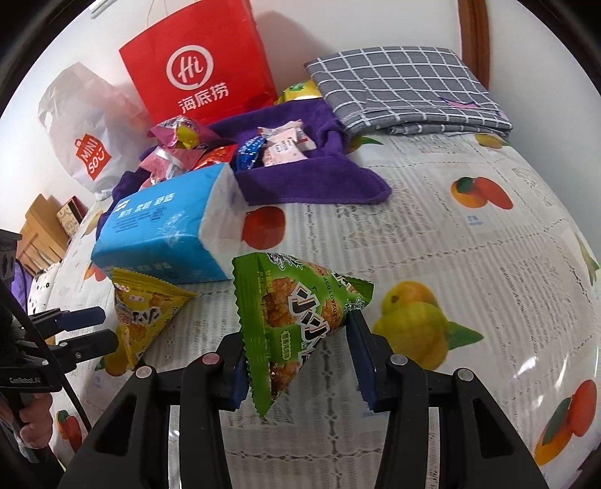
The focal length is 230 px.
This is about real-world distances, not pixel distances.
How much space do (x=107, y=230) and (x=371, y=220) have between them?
0.251 metres

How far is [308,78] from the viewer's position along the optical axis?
14.77 inches

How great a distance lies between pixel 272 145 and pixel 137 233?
17.7cm

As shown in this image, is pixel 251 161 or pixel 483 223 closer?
pixel 483 223

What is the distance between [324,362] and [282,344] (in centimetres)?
5.7

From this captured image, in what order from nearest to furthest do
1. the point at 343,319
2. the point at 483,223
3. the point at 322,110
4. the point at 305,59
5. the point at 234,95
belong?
the point at 343,319 < the point at 483,223 < the point at 322,110 < the point at 234,95 < the point at 305,59

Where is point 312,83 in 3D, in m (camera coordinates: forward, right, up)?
(0.322, 0.013, 0.301)

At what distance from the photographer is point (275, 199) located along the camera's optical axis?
21.4 centimetres

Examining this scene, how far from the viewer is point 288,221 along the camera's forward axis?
0.663ft

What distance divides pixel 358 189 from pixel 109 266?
0.809 feet

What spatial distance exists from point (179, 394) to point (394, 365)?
0.078 metres

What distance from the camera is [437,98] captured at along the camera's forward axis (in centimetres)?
26.8

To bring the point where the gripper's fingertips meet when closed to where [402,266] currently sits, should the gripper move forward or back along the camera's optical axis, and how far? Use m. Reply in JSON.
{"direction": "forward", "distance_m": 0.026}

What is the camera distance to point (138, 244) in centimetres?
14.4

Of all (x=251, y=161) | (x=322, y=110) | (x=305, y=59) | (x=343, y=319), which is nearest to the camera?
(x=343, y=319)

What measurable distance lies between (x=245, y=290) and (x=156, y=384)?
5.0 centimetres

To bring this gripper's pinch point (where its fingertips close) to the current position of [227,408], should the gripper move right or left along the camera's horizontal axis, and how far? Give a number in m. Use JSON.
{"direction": "left", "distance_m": 0.028}

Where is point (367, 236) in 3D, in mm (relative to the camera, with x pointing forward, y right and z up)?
(178, 49, 15)

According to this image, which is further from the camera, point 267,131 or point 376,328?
point 267,131

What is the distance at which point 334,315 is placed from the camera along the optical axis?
102 mm

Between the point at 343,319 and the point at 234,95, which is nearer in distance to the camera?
the point at 343,319

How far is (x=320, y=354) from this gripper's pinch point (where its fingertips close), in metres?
0.025

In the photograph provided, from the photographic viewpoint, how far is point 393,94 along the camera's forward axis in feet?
0.904

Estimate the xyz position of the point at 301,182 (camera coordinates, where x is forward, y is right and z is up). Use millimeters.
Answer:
(199, -3, 65)

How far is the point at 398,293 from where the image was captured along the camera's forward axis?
145mm

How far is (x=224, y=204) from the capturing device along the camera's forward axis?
17.6 centimetres

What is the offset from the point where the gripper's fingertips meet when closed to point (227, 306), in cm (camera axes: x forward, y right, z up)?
(3.4, -6.0, -0.1)
